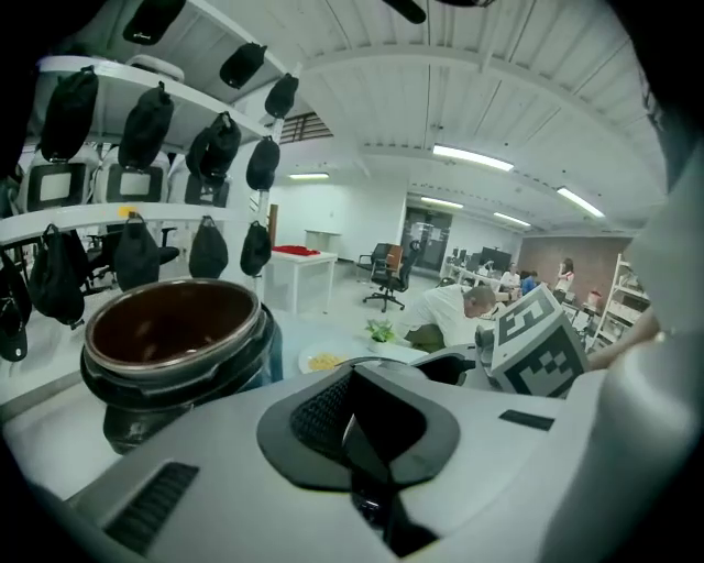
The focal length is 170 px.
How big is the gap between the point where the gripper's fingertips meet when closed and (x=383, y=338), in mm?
370

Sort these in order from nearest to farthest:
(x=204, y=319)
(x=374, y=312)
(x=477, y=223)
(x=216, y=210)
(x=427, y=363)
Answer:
(x=427, y=363), (x=204, y=319), (x=216, y=210), (x=374, y=312), (x=477, y=223)

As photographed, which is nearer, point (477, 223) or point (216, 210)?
point (216, 210)

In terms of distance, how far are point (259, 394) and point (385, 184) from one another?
4.71 metres

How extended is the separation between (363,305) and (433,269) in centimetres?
334.3

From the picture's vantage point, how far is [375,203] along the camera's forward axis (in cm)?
399.7

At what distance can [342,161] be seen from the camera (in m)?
3.52

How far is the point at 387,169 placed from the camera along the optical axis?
3.60 metres

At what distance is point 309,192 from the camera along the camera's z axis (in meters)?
4.23

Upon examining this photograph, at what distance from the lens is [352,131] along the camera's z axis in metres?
2.23

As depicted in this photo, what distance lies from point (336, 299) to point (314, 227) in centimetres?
263.3

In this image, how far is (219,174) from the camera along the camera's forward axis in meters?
0.46

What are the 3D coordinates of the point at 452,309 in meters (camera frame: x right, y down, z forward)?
(0.624, 0.157, 0.910)

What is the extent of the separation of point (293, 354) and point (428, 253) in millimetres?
5171

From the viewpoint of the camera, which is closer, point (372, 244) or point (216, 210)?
point (216, 210)

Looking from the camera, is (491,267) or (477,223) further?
(477,223)

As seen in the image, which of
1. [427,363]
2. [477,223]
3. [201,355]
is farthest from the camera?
[477,223]

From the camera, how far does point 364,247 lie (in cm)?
425.5

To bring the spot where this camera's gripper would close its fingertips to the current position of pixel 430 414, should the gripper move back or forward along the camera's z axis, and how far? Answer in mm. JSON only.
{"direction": "back", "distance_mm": 62}

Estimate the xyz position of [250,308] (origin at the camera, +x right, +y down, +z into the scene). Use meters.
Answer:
(-0.137, 0.034, 0.209)

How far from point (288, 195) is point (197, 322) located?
5.09 metres

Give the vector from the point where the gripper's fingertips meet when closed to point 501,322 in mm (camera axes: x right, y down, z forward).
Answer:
(134, -17, 13)

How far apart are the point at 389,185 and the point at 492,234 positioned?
11.472 feet

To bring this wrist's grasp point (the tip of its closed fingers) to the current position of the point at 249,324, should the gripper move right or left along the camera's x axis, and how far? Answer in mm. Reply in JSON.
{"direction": "left", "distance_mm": 111}

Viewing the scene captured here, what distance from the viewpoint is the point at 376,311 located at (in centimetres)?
241.1

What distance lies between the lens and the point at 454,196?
3.87 meters

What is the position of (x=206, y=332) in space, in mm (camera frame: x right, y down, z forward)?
(-242, 83, 224)
